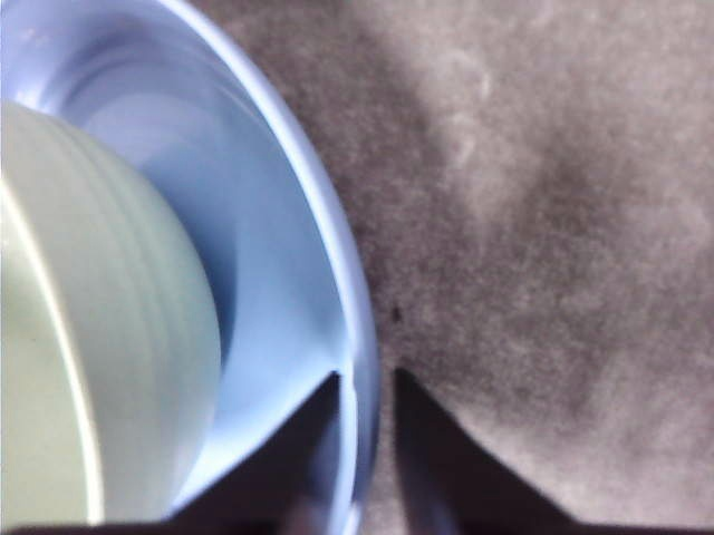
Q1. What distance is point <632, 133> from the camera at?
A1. 90 mm

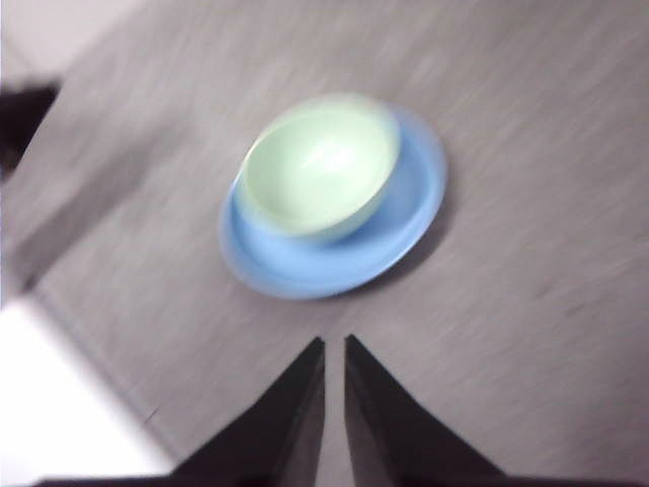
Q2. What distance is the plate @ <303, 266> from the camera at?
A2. 400 mm

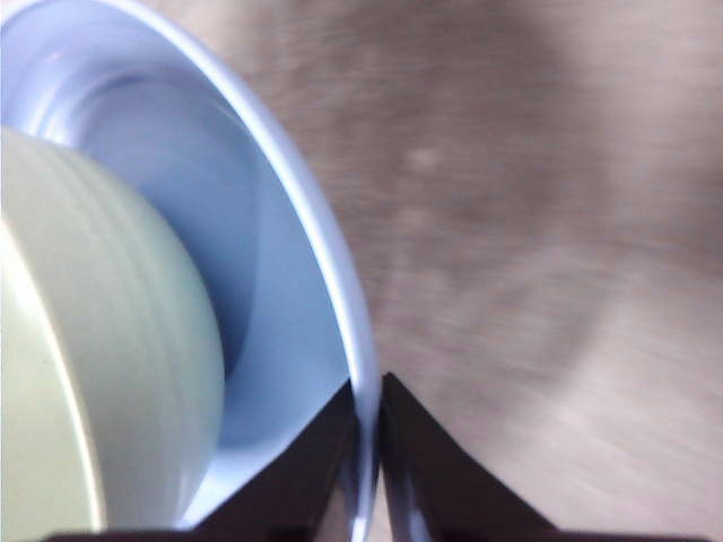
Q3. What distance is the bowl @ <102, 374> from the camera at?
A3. 96 mm

